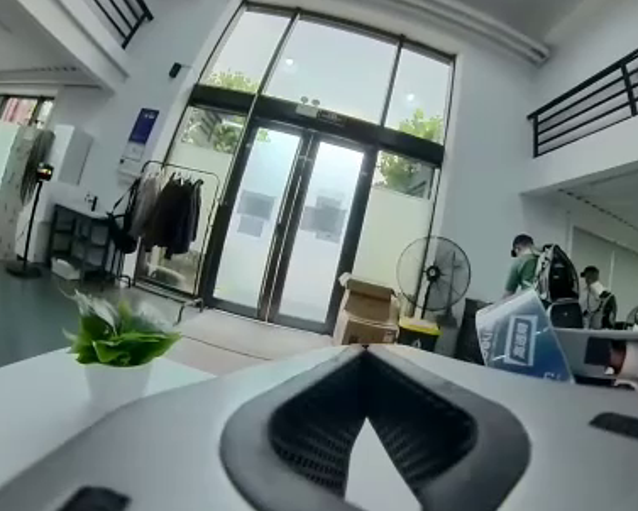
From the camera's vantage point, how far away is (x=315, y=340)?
2.801m

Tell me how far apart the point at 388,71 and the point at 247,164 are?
2328mm

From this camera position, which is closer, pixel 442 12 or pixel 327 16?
pixel 442 12

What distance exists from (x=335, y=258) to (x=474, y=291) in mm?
1752

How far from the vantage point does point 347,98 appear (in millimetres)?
2949

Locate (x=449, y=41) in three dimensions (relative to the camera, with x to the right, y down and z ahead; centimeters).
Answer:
(183.7, -317.3, 268.3)

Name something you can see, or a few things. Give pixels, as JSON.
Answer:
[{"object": "tape", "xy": [522, 337]}]

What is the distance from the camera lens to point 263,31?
2922mm

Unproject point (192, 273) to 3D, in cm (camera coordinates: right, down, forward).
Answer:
(-154.2, 23.5, 305.6)

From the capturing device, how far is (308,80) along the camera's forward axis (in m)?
2.942

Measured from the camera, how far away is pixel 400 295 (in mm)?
2931

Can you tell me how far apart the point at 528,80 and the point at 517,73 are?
0.840 ft

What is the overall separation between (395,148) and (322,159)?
3.066 feet

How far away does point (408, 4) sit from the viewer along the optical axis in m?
2.451

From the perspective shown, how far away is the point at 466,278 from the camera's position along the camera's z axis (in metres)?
2.618

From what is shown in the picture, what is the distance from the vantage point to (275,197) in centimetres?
300.5
